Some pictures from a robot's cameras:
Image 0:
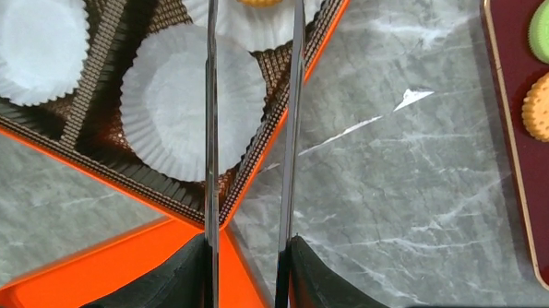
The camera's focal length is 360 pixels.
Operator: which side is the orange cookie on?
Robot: right
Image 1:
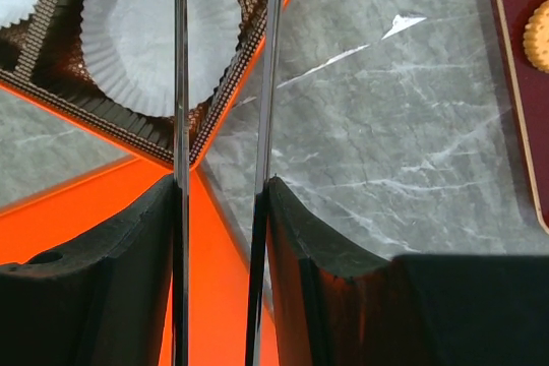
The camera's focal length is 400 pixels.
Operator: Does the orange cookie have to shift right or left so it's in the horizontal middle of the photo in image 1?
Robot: left
